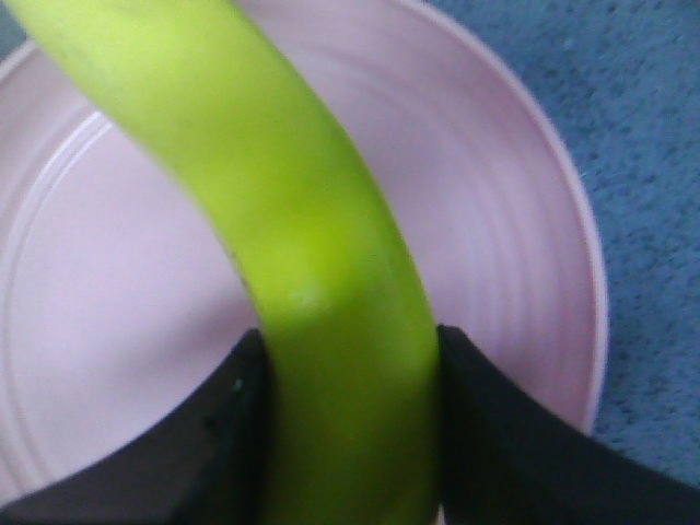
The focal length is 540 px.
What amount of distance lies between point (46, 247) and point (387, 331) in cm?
12.7

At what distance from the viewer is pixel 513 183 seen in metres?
0.163

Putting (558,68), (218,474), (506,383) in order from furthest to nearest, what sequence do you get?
1. (558,68)
2. (506,383)
3. (218,474)

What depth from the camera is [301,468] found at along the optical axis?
0.063 meters

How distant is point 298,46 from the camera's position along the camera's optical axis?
17.2 centimetres

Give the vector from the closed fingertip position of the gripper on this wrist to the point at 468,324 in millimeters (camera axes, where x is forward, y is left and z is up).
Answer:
(51, -37, 7)

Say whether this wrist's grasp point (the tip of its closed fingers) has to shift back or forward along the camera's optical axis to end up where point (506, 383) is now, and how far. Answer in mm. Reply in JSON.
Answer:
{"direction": "back", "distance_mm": 26}

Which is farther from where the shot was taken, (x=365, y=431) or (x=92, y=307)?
(x=92, y=307)

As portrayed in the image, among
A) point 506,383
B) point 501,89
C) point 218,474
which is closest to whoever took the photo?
point 218,474

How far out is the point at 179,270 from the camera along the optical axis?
0.562 feet

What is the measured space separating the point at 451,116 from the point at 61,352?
0.460 ft

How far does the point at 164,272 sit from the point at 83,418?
0.049m

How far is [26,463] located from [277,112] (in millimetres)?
132

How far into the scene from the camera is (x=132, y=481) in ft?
0.213

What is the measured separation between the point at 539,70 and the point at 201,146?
13.5 centimetres

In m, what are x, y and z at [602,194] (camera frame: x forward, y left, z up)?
(0.179, -0.083, 0.015)

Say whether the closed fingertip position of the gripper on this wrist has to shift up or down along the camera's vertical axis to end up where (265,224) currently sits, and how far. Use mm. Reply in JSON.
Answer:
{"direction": "up", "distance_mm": 36}

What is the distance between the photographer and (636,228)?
178mm

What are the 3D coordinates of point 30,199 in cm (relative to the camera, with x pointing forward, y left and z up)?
(17.0, 10.0, 1.3)

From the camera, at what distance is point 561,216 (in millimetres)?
157

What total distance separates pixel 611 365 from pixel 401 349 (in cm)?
10.5

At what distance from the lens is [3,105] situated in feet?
0.536

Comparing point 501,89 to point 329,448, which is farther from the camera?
point 501,89

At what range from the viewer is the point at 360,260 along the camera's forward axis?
0.096 m

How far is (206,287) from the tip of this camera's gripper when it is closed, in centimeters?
7.3

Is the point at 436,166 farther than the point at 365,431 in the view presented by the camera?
Yes

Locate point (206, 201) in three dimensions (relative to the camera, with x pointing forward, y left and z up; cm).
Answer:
(9.7, 2.6, 0.7)
